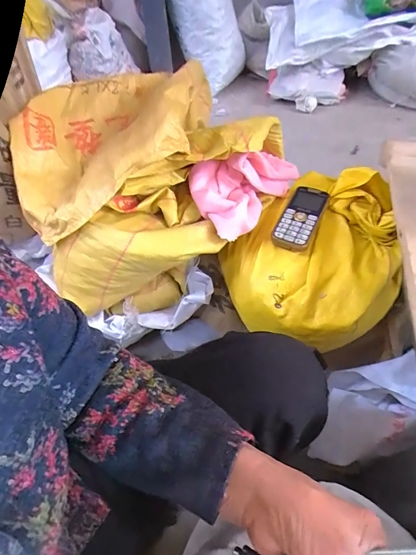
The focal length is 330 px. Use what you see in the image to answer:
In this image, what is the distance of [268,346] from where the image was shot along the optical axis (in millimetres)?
372

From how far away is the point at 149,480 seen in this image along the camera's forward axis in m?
0.30

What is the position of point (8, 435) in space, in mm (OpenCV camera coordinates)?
(-131, 104, 219)

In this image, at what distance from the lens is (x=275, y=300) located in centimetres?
48.7

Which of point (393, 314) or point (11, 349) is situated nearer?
point (11, 349)

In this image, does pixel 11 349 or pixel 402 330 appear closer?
pixel 11 349

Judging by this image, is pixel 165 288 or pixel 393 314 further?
pixel 165 288

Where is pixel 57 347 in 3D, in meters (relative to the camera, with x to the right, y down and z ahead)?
(-0.134, 0.062, 0.296)

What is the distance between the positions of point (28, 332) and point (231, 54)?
1.82 m

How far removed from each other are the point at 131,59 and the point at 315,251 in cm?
162.5

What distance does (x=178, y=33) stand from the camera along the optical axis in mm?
1497

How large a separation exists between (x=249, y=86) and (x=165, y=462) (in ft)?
6.52

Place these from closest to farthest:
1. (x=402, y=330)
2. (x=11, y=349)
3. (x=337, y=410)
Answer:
1. (x=11, y=349)
2. (x=402, y=330)
3. (x=337, y=410)

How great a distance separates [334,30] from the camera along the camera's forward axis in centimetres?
194.0

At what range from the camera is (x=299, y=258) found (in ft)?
1.64

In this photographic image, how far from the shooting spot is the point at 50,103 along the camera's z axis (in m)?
0.56

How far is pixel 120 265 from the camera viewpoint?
1.648ft

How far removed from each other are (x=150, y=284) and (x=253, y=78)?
1.61 meters

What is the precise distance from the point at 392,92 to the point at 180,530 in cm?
213.6

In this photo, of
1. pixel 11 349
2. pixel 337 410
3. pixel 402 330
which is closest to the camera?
pixel 11 349

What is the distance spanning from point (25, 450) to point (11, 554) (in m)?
0.06

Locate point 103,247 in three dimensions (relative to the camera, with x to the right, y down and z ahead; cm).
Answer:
(-15.6, -4.5, 49.5)

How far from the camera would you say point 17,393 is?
23.0cm
